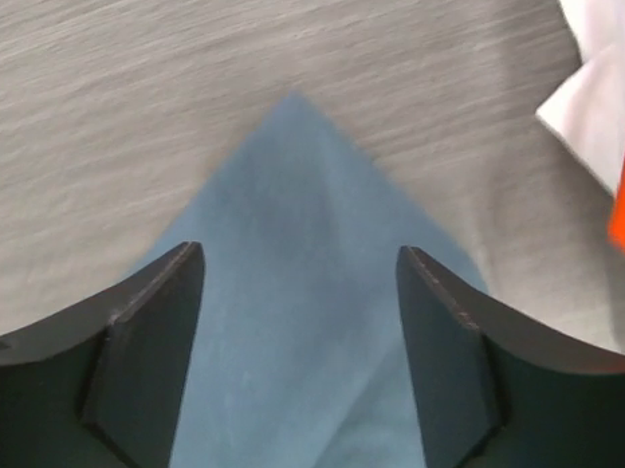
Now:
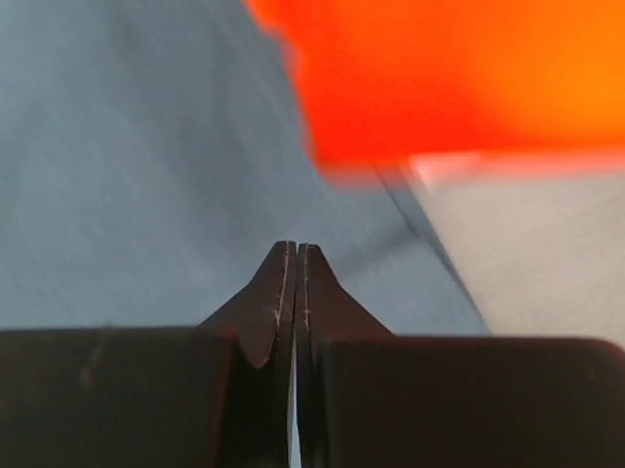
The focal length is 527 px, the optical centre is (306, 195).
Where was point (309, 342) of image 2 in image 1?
on the gripper
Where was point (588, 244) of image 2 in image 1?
out of view
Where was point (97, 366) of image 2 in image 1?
on the gripper
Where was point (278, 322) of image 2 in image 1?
on the gripper
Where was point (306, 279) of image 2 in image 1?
on the gripper
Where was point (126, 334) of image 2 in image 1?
on the gripper
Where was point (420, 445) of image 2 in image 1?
on the gripper
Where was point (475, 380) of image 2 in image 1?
on the gripper
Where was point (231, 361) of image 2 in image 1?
on the gripper
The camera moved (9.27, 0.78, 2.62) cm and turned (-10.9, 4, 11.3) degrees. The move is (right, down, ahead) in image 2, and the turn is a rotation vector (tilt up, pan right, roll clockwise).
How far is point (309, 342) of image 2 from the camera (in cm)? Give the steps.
Match in image 1: it moves with the camera, so can't triangulate
Estimated depth ~ 7.9 cm
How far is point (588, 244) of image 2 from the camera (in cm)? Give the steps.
Match in image 1: out of view, so can't triangulate
Estimated depth ~ 22.0 cm
